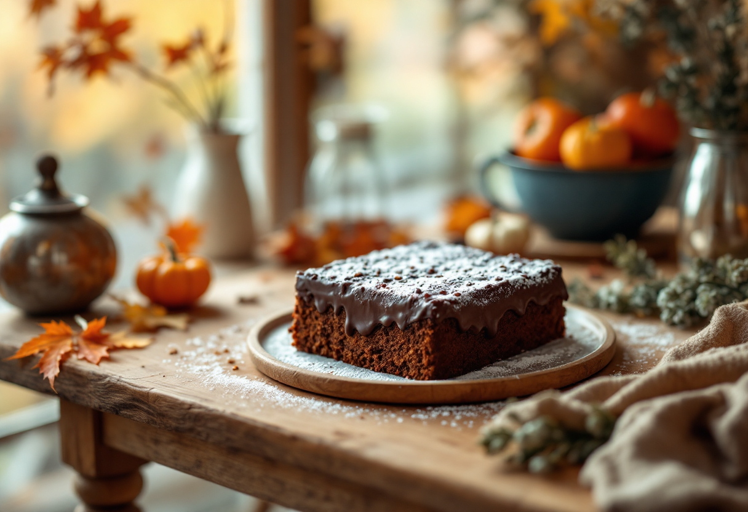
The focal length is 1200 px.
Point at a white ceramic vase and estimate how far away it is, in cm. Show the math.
Pixel: (216, 196)
Opposite edges: (201, 131), (229, 258)
Size in the image = sqrt((229 - 201)^2 + (258 - 131)^2) = 130 px
Real size: about 14.0 cm
Distance = focal length * real size / size in the image = 1200 * 14.0 / 130 = 129.2 cm
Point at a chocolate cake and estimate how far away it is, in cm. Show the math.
Pixel: (429, 309)
Opposite edges: (294, 314), (565, 298)
Size in the image = sqrt((565 - 294)^2 + (314 - 298)^2) = 271 px
Real size: about 21.1 cm
Distance = focal length * real size / size in the image = 1200 * 21.1 / 271 = 93.4 cm
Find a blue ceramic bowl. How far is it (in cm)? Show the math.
Pixel: (585, 196)
Opposite edges: (483, 189), (661, 200)
Size in the image = sqrt((661 - 483)^2 + (200 - 189)^2) = 178 px
Real size: about 18.6 cm
Distance = focal length * real size / size in the image = 1200 * 18.6 / 178 = 125.4 cm
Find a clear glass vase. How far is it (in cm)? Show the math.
Pixel: (344, 170)
Opposite edges: (341, 109), (347, 223)
Size in the image = sqrt((347 - 341)^2 + (223 - 109)^2) = 114 px
Real size: about 13.3 cm
Distance = focal length * real size / size in the image = 1200 * 13.3 / 114 = 140.0 cm
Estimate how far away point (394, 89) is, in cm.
183.7
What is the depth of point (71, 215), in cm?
105.2
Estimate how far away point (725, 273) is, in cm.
100.8
